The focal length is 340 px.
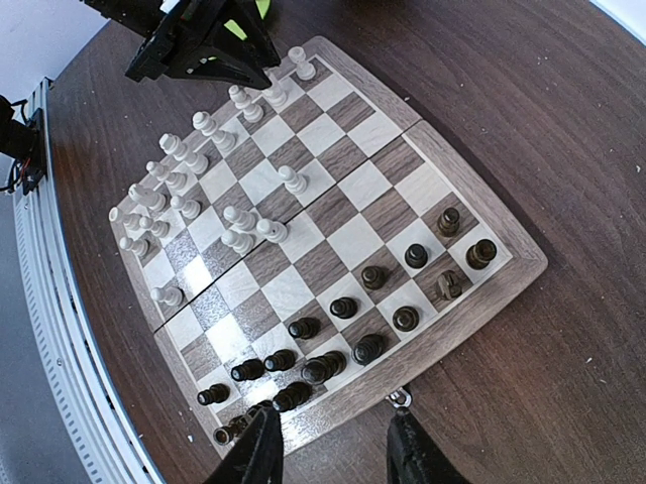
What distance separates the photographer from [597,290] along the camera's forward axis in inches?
8.17

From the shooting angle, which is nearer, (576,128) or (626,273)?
(626,273)

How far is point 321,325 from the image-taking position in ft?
0.76

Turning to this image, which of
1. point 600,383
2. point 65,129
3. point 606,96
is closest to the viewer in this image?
point 600,383

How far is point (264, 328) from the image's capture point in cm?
24.2

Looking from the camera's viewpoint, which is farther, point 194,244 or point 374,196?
point 194,244

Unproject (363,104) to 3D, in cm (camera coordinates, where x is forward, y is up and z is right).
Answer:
(26.2, 10.9, 2.9)

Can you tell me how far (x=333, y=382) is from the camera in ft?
0.73

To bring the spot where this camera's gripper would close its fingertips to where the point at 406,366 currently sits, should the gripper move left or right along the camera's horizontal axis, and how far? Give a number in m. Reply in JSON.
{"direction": "right", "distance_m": 0.050}

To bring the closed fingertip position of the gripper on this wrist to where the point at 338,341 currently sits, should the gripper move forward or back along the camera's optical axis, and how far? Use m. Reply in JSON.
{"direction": "forward", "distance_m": 0.135}

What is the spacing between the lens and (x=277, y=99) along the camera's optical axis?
28.1 cm

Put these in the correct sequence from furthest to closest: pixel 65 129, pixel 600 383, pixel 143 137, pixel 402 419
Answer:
pixel 65 129 → pixel 143 137 → pixel 600 383 → pixel 402 419

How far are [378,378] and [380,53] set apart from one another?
288mm

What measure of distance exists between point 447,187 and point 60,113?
0.63 m

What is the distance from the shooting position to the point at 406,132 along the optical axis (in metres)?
0.25

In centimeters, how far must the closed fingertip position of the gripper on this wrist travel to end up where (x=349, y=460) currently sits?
18.0

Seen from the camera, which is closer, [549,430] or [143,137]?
[549,430]

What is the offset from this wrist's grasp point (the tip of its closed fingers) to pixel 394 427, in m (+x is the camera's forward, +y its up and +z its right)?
(-0.007, 0.002, 0.017)

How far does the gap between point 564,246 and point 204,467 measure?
0.36 metres

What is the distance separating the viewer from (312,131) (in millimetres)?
268

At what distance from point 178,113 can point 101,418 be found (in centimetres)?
36.3

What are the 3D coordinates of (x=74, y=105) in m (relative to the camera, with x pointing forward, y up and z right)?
(0.436, 0.225, -0.428)

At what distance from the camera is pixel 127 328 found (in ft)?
1.00

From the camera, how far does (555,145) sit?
23.9 cm

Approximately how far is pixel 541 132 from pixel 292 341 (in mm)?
264

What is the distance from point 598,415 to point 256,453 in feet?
0.89

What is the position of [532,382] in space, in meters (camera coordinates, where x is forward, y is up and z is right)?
(0.208, -0.106, 0.151)
